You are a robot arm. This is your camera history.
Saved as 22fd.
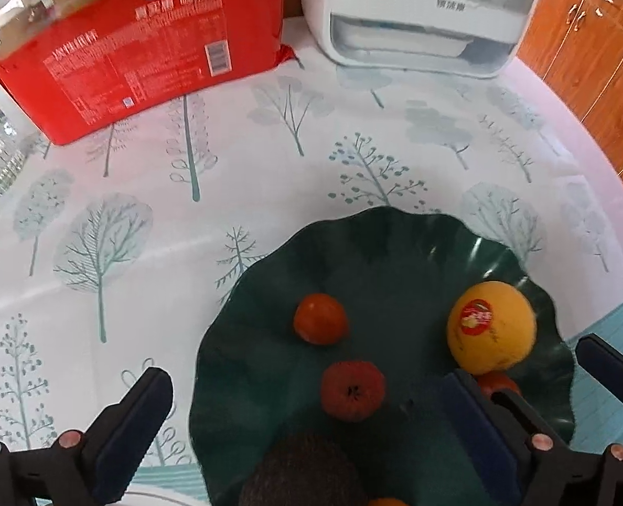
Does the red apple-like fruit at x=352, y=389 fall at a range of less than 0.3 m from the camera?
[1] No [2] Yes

2

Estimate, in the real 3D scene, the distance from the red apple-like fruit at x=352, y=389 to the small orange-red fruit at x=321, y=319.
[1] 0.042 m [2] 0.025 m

1

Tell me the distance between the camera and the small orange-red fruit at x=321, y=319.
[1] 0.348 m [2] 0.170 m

2

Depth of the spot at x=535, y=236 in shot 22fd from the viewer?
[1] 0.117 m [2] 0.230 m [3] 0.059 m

2

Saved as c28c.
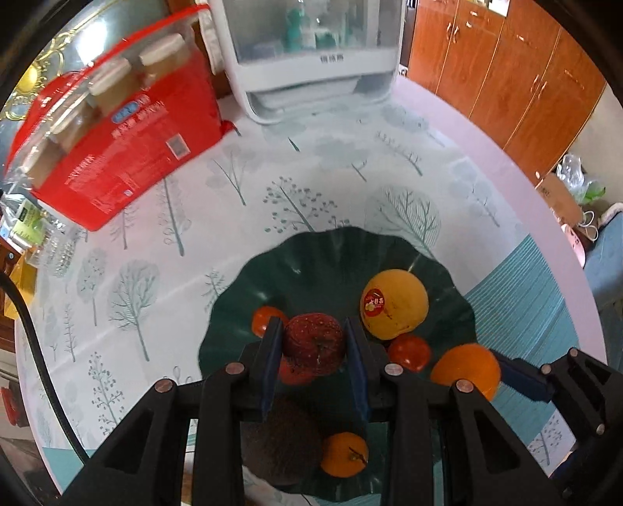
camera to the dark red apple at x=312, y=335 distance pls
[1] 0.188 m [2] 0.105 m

2

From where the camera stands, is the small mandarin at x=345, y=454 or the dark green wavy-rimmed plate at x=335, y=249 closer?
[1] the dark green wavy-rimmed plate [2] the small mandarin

2

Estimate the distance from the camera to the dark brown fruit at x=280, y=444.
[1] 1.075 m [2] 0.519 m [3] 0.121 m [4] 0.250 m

3

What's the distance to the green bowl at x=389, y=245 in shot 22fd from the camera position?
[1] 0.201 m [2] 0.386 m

1

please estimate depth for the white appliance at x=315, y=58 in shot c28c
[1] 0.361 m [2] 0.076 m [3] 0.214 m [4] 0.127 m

3

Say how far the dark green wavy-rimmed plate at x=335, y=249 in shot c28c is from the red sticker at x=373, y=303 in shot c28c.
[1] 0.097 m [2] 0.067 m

2

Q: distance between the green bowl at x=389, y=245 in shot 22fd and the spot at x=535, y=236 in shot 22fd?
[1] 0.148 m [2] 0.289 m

1

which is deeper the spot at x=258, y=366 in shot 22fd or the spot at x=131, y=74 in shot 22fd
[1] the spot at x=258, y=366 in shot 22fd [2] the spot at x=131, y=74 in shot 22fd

2

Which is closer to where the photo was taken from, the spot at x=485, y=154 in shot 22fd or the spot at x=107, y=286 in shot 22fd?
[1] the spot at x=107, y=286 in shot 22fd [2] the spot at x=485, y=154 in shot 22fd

1

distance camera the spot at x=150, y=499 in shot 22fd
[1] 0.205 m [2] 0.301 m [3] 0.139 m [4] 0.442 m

3

